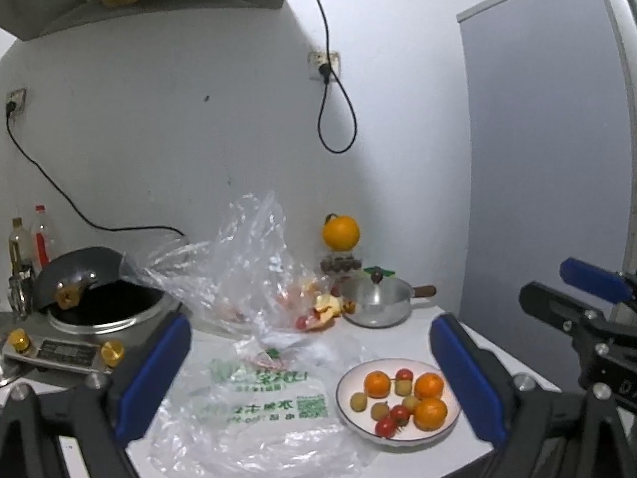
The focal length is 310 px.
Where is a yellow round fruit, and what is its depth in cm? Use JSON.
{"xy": [342, 234], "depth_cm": 77.6}
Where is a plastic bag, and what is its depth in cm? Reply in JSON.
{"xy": [247, 422], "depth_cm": 36.2}
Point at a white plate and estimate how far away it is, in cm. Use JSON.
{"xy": [359, 422], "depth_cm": 34.7}
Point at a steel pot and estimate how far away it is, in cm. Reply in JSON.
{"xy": [365, 289], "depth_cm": 68.0}
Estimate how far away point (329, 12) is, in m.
0.79
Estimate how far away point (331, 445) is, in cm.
31.4
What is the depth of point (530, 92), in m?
0.51
